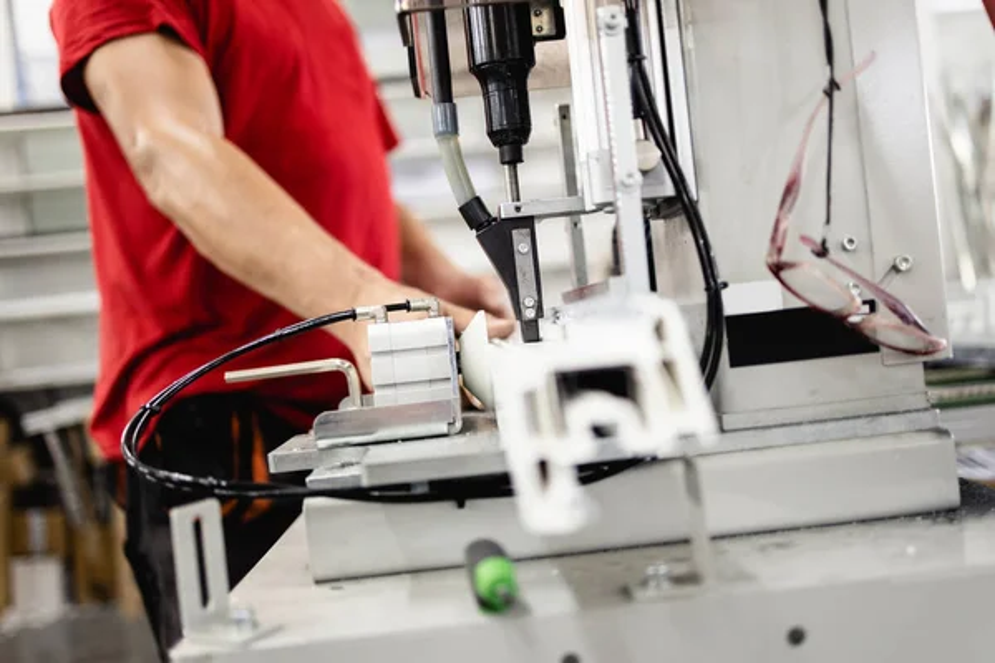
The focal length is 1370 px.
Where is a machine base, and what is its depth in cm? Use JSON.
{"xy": [652, 506], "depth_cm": 128.0}
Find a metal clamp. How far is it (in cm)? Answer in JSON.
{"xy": [206, 579], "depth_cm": 112.2}
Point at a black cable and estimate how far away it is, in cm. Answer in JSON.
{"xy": [296, 491], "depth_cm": 120.1}
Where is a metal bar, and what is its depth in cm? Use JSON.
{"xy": [624, 148], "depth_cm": 121.1}
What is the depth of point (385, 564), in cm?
126.4
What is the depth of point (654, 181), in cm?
132.7
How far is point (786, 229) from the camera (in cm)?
133.7
